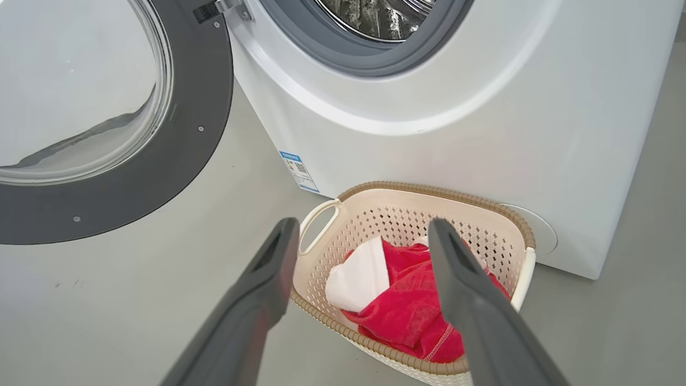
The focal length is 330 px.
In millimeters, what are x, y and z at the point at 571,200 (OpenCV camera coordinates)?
(238, 8, 337)

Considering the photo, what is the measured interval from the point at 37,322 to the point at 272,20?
86.2 cm

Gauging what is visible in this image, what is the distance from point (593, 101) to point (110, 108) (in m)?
0.510

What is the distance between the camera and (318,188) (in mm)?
693

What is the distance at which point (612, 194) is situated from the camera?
0.302 metres

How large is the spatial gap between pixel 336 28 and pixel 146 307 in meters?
0.638

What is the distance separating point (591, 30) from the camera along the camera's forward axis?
0.223 metres

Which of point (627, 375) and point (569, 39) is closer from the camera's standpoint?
point (569, 39)

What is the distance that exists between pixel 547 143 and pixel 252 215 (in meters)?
0.622

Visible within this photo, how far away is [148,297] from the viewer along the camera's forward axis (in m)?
0.692

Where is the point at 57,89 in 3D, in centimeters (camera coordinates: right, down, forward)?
(-32.1, -11.6, 36.1)

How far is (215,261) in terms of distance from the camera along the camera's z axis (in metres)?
0.700

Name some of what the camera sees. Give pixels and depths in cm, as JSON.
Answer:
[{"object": "basket", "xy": [433, 191], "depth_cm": 44.7}]

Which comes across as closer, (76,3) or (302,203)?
(76,3)

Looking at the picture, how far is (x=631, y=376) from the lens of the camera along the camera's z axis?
341 mm

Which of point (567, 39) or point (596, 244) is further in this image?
point (596, 244)

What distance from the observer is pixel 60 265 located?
899 millimetres

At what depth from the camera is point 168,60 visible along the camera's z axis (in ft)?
1.353
